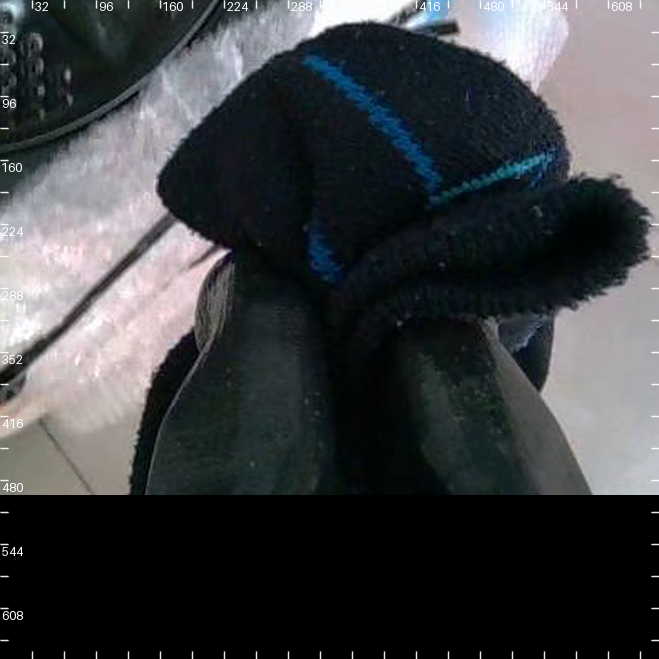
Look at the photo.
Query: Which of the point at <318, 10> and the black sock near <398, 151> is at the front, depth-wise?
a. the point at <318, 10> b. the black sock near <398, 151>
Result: b.
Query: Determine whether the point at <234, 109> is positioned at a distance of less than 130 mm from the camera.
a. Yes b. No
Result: a.
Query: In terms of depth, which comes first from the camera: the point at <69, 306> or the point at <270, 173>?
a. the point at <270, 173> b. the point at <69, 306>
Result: a.
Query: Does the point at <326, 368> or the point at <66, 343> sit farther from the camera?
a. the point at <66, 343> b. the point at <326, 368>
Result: a.
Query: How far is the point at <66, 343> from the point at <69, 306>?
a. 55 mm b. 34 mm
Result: b.
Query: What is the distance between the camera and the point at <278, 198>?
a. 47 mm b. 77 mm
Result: b.
